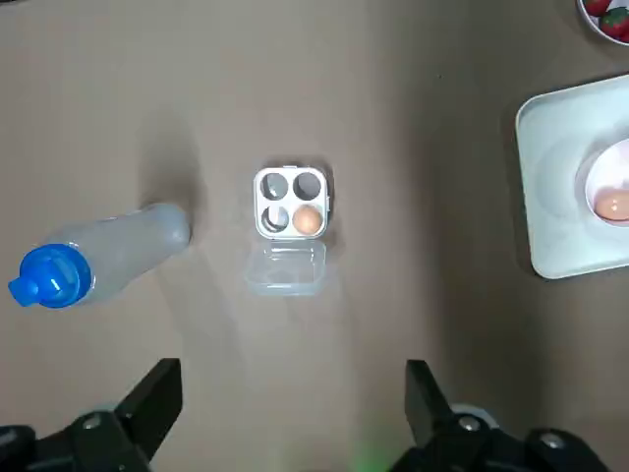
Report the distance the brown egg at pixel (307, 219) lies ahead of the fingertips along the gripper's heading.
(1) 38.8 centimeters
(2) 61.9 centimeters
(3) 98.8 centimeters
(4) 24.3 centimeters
(1) 38.8 centimeters
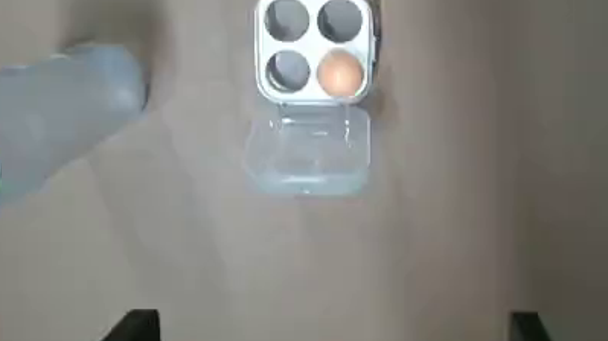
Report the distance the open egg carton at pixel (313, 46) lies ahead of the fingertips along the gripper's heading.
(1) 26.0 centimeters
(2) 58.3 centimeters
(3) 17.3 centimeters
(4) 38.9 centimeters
(4) 38.9 centimeters
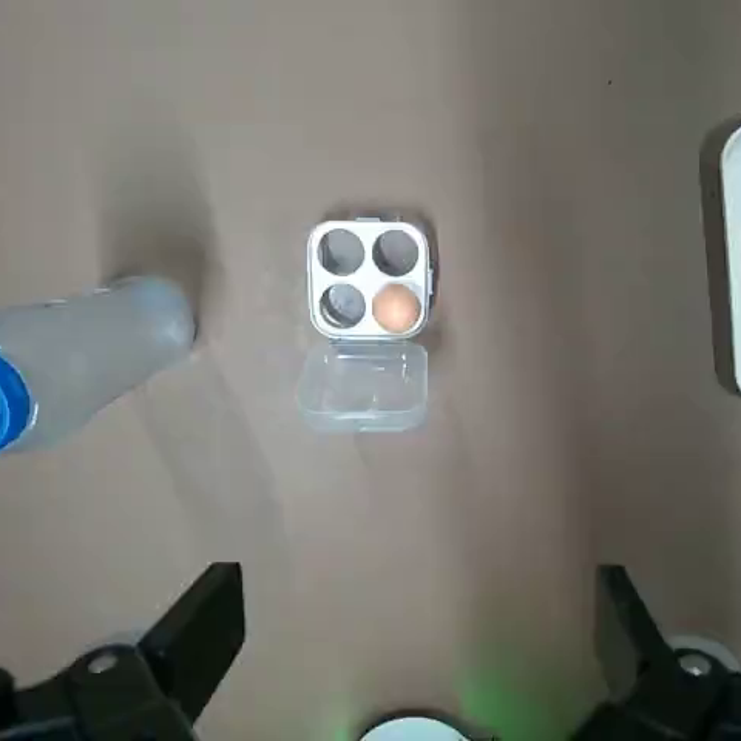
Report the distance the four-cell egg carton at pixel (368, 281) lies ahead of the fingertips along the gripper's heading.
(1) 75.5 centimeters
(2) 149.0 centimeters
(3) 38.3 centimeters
(3) 38.3 centimeters
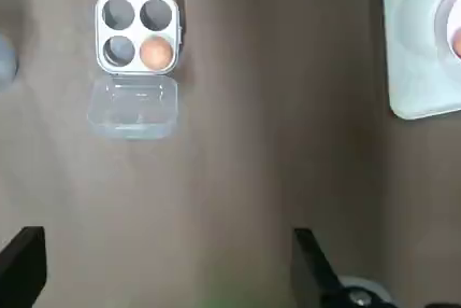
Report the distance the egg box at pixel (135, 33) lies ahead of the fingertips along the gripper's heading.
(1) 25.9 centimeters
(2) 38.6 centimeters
(2) 38.6 centimeters
